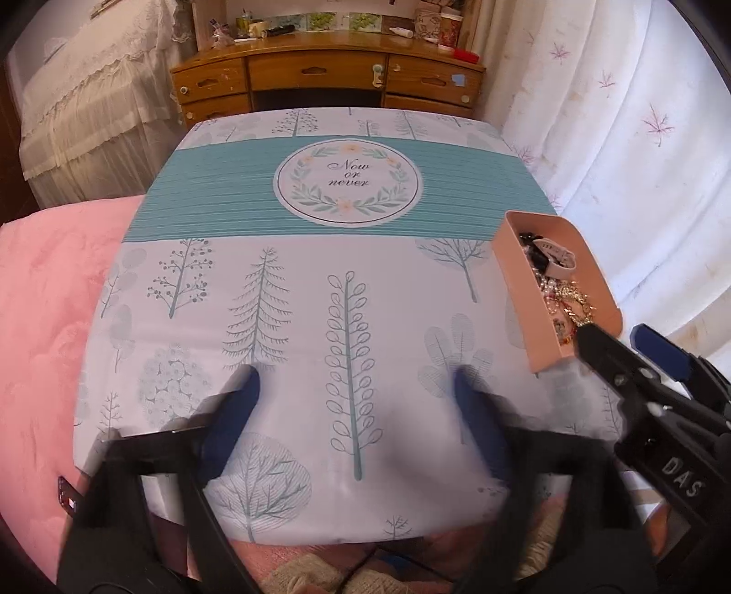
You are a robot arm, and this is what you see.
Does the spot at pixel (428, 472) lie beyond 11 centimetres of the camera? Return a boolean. True
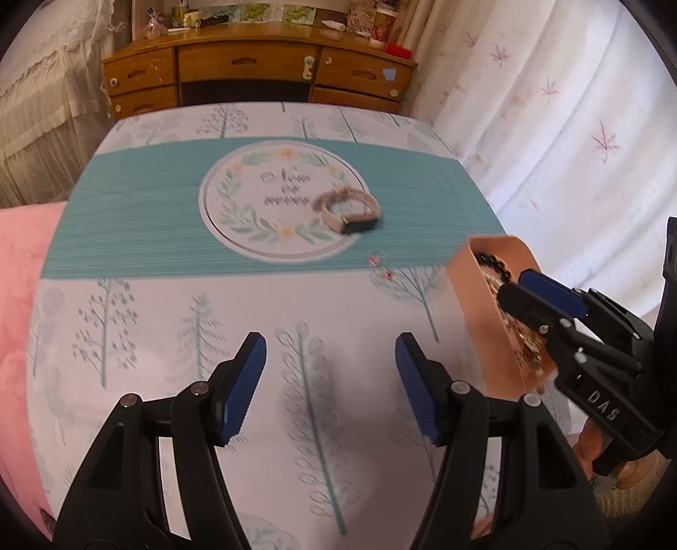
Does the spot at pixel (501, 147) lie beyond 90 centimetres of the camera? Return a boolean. False
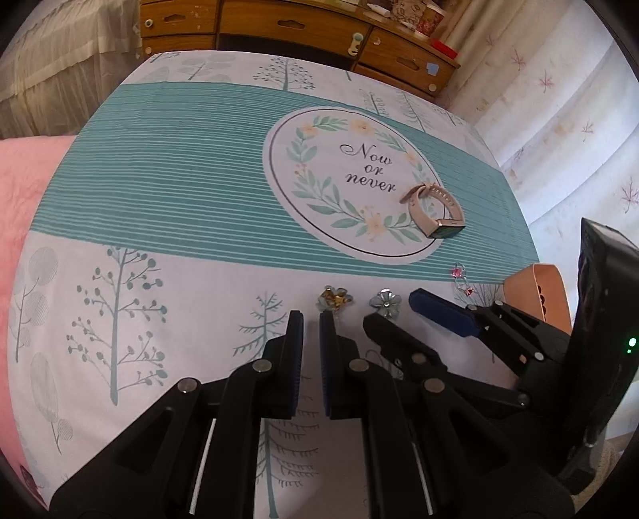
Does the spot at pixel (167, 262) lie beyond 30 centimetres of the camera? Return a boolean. False
